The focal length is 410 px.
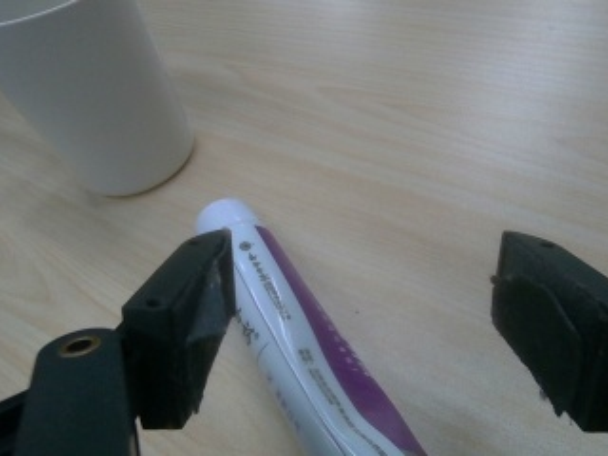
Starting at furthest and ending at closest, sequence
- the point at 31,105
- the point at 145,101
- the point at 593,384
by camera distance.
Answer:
the point at 145,101
the point at 31,105
the point at 593,384

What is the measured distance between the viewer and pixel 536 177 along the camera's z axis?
7.48 inches

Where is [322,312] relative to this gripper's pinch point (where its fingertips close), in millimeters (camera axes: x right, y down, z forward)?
(-8, 21, 34)

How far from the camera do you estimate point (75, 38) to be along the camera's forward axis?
170 millimetres

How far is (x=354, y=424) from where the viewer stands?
11.1 cm

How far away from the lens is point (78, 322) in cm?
18.7

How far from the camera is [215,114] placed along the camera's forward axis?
272 millimetres

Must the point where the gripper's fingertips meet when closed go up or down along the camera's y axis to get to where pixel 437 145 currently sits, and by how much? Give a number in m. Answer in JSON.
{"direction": "up", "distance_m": 0.052}

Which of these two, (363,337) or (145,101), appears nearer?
(363,337)

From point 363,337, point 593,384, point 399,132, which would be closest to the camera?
point 593,384

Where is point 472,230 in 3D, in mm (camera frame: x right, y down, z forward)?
(74, 1, 179)

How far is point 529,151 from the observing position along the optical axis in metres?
0.20

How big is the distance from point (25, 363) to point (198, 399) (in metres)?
0.15

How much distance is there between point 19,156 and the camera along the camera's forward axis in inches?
11.19

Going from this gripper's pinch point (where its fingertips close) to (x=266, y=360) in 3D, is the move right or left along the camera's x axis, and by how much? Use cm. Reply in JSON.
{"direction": "left", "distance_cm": 2.6}

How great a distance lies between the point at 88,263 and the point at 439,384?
0.566ft

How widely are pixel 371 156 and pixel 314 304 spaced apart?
0.344ft

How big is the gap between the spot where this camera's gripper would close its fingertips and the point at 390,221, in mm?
84

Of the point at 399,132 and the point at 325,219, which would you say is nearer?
the point at 325,219

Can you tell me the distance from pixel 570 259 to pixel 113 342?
8.4cm

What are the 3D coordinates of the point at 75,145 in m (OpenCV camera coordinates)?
(-0.111, -0.040, 0.205)

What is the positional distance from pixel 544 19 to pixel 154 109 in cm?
25.8

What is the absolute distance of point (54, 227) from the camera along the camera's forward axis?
0.759 feet

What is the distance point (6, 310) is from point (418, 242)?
19.4 centimetres

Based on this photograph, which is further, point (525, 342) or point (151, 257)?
point (151, 257)

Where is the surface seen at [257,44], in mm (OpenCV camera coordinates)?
(-36, -143, 322)

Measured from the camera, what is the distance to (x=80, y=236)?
222 millimetres
